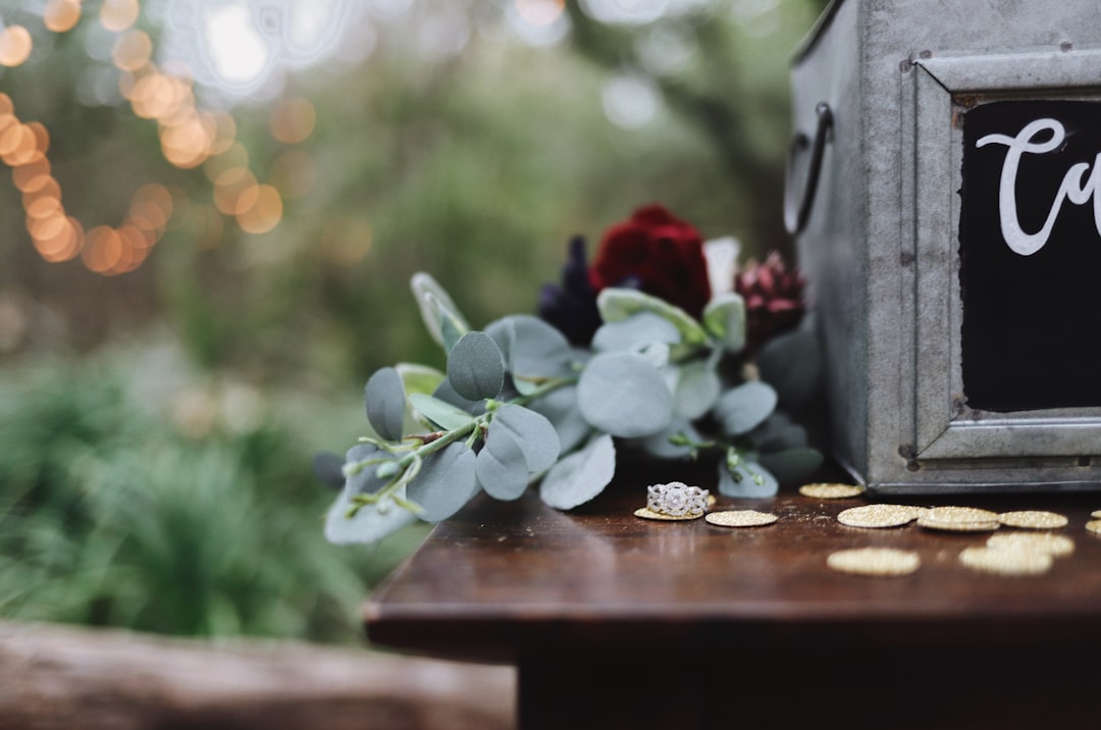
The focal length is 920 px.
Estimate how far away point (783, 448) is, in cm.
34.4
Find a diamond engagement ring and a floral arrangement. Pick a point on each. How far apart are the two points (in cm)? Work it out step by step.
Diamond engagement ring: pixel (676, 500), depth ≈ 29.7 cm
Floral arrangement: pixel (592, 385), depth ≈ 31.3 cm
Gap in the image plane ≈ 4.5 cm
Depth gap = 31.3 - 29.7 = 1.6 cm
Total distance = √(gap in the image plane² + depth gap²) = √(4.5² + 1.6²) = 4.8 cm
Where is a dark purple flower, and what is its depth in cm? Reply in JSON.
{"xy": [572, 299], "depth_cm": 37.0}
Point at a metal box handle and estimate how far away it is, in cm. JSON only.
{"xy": [813, 172], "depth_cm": 36.7}
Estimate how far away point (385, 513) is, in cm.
25.6
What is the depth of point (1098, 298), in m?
0.294
